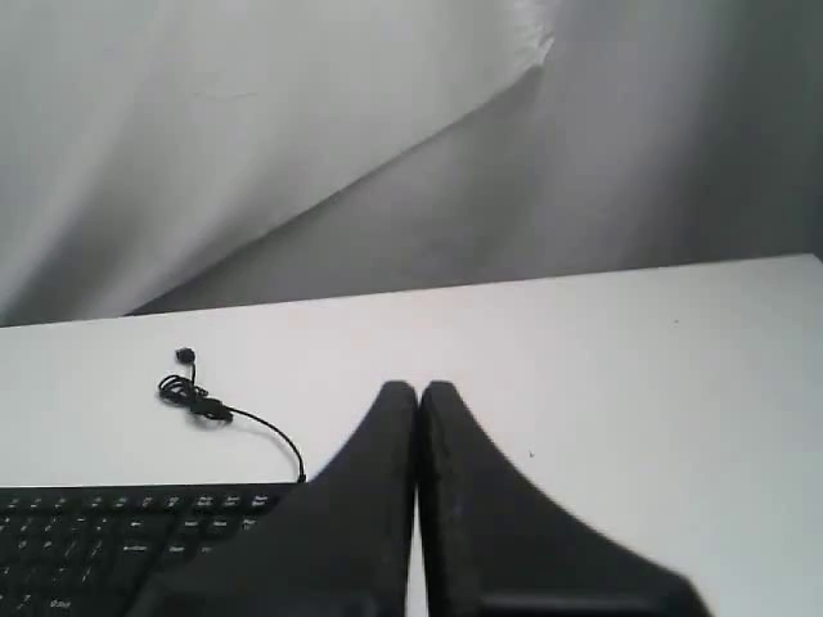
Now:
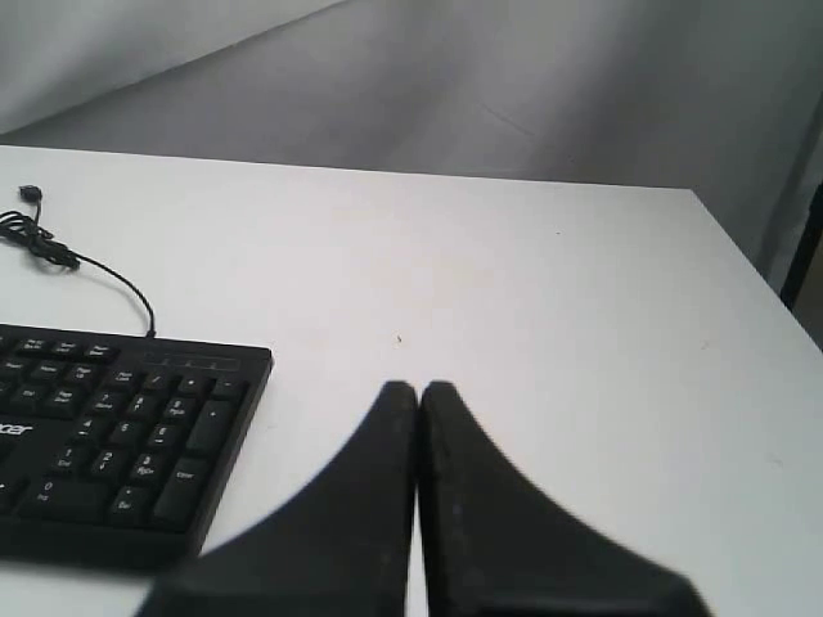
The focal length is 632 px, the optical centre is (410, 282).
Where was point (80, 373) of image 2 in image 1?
[246, 527]
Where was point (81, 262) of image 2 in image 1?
[234, 415]
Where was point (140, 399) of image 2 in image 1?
hidden
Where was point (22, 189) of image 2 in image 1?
[178, 352]
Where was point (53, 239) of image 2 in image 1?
[208, 396]
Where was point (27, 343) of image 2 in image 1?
[199, 502]
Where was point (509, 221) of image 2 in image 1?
[625, 320]
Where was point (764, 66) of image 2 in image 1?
out of view
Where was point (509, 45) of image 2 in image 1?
[596, 144]
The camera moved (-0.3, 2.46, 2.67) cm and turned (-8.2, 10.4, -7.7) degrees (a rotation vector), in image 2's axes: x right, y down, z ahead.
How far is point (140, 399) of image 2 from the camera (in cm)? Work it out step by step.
Same point in image 1: hidden, so can't triangulate
Estimated depth ~ 33.9 cm
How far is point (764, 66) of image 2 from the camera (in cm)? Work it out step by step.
Same point in image 1: out of view, so can't triangulate
Estimated depth ~ 81.8 cm
